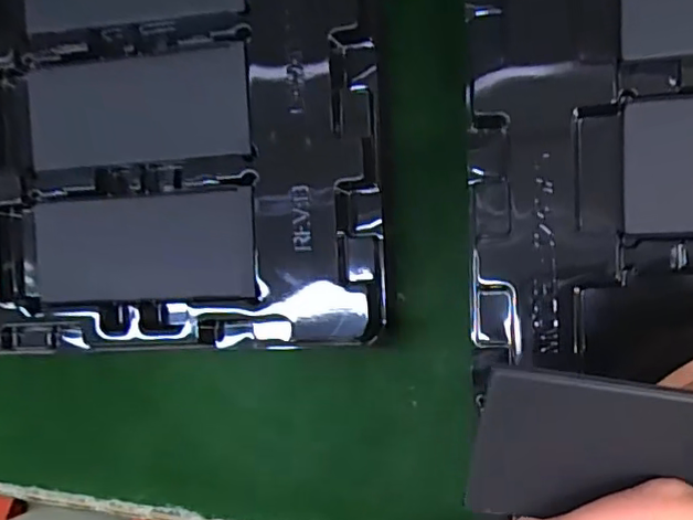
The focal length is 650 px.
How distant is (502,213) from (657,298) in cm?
6.4

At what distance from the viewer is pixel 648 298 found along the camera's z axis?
0.22m

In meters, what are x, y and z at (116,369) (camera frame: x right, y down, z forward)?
(-0.114, 0.058, 0.353)

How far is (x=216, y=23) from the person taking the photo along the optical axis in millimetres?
312

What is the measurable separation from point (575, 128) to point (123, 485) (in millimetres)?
283

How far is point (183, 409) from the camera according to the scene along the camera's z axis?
0.34 metres

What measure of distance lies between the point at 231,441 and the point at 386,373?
86 millimetres

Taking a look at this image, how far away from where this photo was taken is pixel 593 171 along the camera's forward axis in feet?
0.74

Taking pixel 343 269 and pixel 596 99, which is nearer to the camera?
pixel 596 99

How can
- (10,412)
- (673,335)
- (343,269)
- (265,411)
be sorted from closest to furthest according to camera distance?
1. (673,335)
2. (343,269)
3. (265,411)
4. (10,412)

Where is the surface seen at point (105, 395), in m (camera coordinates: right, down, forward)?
(-0.122, 0.072, 0.358)

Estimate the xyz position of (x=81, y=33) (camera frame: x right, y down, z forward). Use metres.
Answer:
(-0.116, -0.100, 0.337)

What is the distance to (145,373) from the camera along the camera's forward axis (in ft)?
1.14

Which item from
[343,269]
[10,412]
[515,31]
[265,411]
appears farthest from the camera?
[10,412]

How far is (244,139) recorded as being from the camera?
30.6 cm

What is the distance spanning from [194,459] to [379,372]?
108mm

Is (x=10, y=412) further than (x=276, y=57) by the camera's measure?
Yes

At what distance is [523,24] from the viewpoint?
0.24m

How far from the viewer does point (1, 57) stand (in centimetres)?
35.1

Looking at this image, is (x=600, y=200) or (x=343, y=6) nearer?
(x=600, y=200)

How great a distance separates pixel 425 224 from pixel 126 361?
6.58 inches

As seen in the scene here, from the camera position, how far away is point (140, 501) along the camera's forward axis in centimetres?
34.3

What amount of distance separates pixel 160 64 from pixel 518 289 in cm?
19.7
